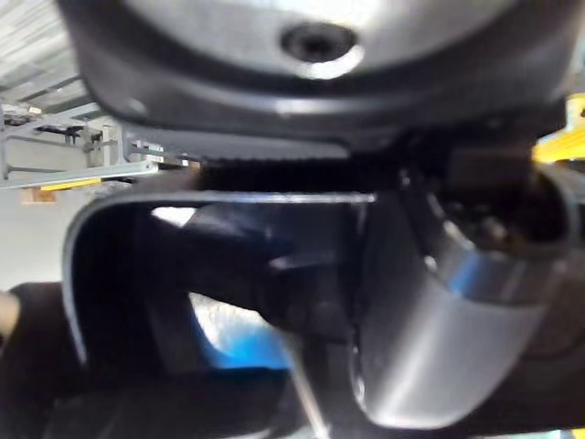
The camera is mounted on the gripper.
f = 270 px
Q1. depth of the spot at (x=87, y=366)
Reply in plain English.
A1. The camera is 9cm from the spot at (x=87, y=366).

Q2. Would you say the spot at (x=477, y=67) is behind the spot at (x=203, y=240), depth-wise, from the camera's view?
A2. No

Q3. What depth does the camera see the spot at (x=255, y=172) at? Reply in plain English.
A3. 7cm from the camera.

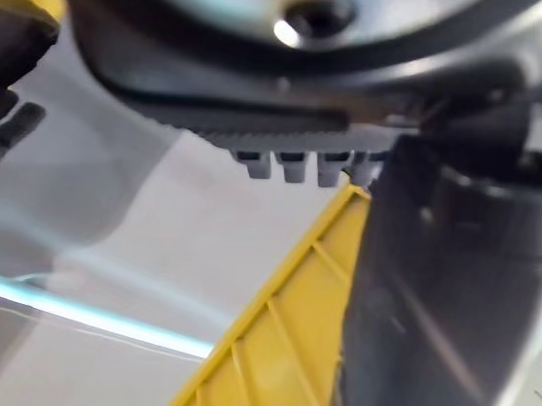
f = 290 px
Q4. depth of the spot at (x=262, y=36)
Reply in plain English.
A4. The camera is 5cm from the spot at (x=262, y=36).

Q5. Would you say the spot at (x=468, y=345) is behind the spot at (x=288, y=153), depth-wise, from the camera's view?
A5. No

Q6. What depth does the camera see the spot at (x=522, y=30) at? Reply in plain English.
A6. 4cm from the camera.

